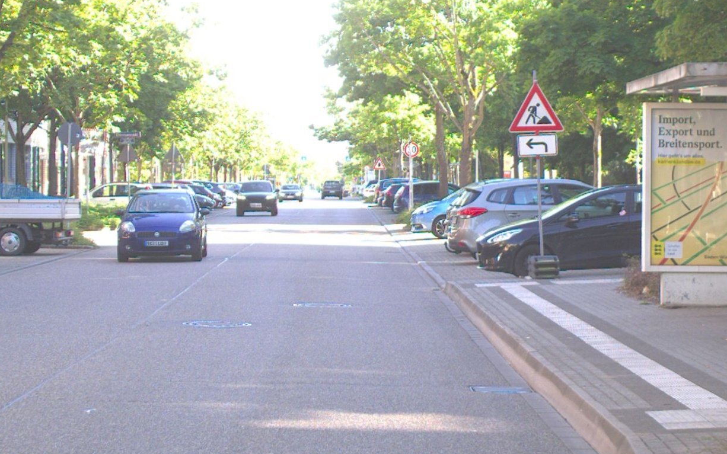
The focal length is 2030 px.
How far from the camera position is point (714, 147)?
73.6ft

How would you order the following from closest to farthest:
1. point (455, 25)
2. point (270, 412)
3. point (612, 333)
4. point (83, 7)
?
point (270, 412) < point (612, 333) < point (83, 7) < point (455, 25)

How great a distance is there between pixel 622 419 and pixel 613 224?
1952 centimetres

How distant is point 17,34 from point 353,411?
41960 millimetres

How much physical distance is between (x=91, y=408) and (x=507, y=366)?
5.35 m

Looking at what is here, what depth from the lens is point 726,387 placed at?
14147 millimetres

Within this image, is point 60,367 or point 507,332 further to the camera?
point 507,332

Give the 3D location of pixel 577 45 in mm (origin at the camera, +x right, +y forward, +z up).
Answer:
(4510, 42794, 3796)

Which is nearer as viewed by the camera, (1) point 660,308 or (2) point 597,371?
(2) point 597,371

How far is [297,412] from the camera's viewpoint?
14.0 metres

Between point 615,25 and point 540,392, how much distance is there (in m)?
28.2

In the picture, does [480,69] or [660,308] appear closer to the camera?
[660,308]

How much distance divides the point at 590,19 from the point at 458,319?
64.9 ft

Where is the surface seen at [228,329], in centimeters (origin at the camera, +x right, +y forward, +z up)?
(-145, 2176, -109)

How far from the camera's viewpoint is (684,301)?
73.7 feet

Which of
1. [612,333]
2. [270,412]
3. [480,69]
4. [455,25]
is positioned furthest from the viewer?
[455,25]

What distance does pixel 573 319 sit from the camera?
21.1 meters

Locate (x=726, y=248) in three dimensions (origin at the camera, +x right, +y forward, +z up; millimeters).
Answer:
(4006, 22447, -234)

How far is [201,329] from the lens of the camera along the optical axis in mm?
21703

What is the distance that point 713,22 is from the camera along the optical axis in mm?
35266

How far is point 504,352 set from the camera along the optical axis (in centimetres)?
1976

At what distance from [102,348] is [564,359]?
185 inches

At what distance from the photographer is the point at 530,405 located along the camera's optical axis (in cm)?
1495
